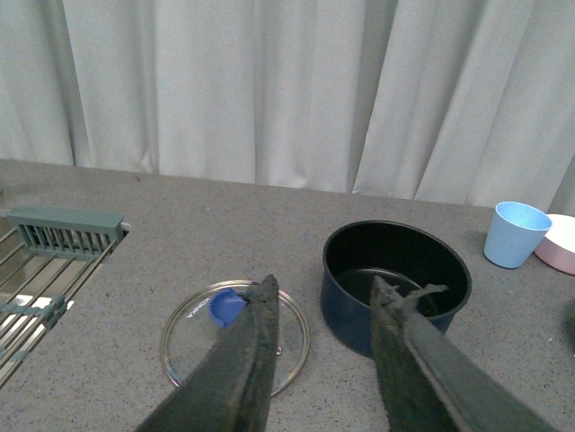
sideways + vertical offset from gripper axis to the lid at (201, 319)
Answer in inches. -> left by 4.5 / down by 10.1
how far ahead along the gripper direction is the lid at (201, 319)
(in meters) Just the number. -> 0.241
